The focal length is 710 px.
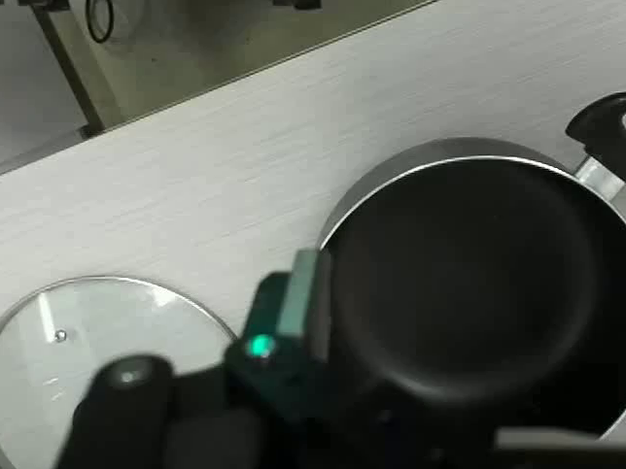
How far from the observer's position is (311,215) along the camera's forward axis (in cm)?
59.2

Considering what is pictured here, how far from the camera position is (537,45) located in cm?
52.8

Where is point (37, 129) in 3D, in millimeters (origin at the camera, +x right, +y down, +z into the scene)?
(-486, -189, 1321)

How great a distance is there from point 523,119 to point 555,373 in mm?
210

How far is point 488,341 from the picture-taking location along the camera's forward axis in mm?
597

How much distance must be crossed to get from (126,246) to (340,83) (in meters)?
0.227

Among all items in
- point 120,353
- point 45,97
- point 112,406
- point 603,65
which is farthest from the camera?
point 45,97

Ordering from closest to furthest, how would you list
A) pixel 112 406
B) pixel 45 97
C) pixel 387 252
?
pixel 112 406
pixel 387 252
pixel 45 97

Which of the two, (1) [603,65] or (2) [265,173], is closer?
(1) [603,65]

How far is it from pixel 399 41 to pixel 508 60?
0.282 feet

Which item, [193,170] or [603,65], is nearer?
[603,65]

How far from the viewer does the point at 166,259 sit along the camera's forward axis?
0.619 metres

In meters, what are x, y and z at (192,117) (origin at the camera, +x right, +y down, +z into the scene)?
(-0.095, -0.095, 0.581)

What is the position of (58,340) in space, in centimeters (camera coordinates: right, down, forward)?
(-21.7, 9.0, 64.9)

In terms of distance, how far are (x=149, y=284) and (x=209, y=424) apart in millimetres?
524

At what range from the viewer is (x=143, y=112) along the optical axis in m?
1.556

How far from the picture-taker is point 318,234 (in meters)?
0.597

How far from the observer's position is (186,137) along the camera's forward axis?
1.923ft

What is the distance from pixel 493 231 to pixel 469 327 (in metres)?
0.087

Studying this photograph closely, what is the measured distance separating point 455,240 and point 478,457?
0.497 meters

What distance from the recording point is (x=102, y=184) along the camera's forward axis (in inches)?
23.88

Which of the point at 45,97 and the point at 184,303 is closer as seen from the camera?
the point at 184,303

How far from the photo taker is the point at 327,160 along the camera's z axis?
0.577 metres
